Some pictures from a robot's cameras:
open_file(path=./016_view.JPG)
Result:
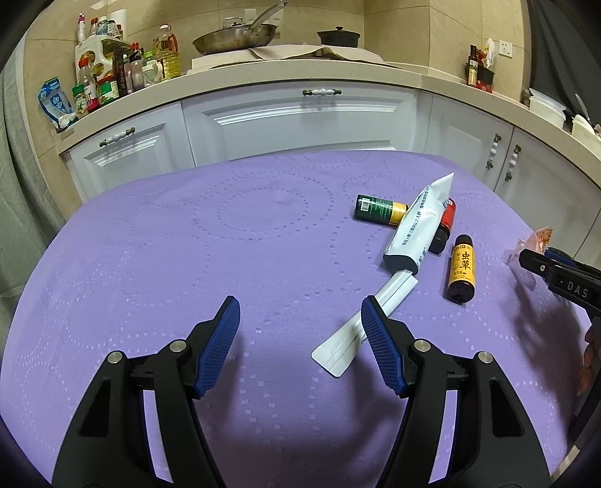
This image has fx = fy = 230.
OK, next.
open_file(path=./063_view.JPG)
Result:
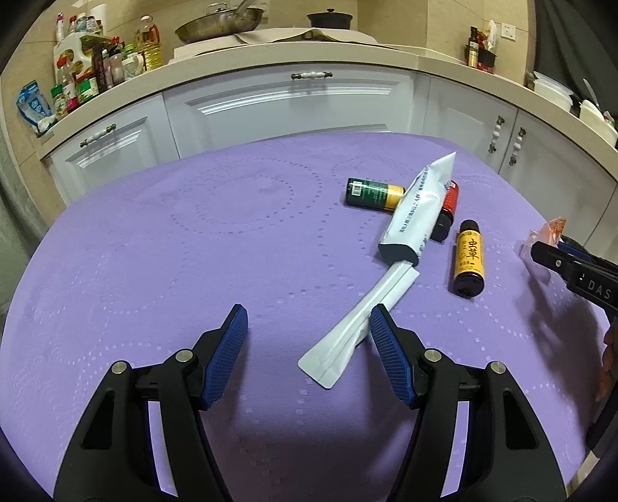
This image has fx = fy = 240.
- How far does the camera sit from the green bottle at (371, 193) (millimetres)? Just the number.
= 200
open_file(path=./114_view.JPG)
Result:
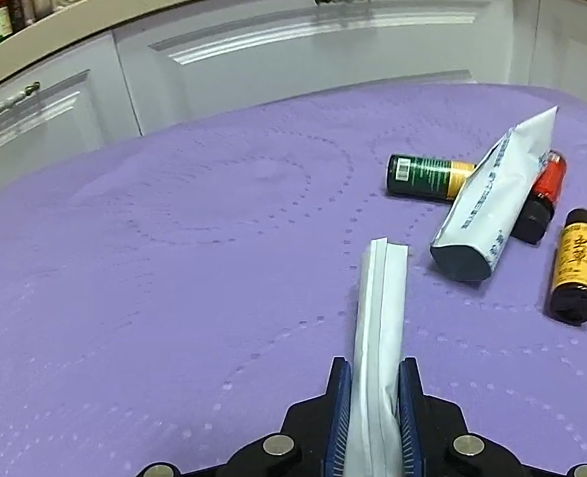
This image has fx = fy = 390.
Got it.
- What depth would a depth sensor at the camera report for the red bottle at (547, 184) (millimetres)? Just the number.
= 188
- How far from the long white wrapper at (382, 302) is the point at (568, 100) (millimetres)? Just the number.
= 378
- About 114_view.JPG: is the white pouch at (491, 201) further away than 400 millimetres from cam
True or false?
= false
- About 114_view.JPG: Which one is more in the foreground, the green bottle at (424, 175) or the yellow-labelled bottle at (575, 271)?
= yellow-labelled bottle
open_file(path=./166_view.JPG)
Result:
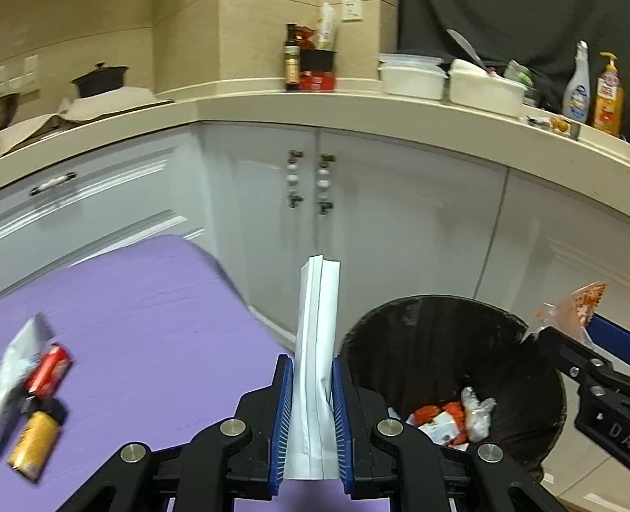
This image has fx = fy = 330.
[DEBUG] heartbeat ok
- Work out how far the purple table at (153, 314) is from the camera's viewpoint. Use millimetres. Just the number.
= 280
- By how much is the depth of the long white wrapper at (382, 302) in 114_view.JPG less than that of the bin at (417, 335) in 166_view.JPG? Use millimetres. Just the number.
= 280
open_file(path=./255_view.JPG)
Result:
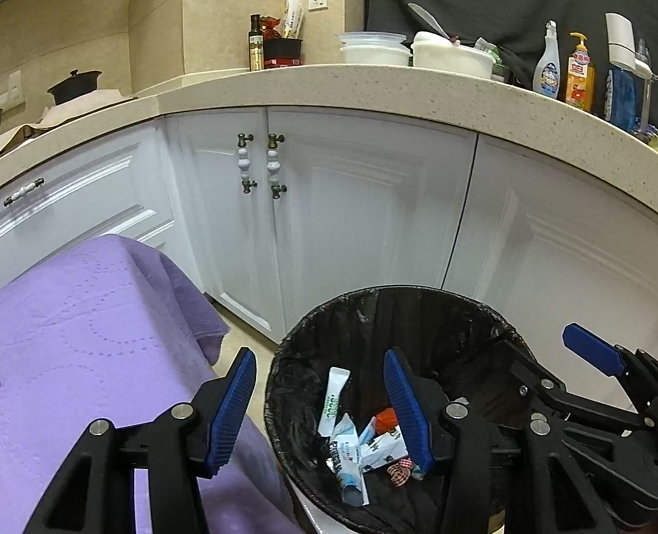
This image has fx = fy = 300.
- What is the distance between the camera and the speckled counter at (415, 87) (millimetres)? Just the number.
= 276
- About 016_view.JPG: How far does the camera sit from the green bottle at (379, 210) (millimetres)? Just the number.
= 218
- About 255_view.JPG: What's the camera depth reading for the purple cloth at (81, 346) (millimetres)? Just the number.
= 166
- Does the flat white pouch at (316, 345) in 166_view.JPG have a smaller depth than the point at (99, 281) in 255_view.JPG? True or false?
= true
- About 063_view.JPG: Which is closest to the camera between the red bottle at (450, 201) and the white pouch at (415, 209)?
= white pouch
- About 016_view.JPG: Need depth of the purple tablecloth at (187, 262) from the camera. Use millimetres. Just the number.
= 195
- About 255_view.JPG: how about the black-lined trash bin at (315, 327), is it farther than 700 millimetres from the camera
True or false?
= false
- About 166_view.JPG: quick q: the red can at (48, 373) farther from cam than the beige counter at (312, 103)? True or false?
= false
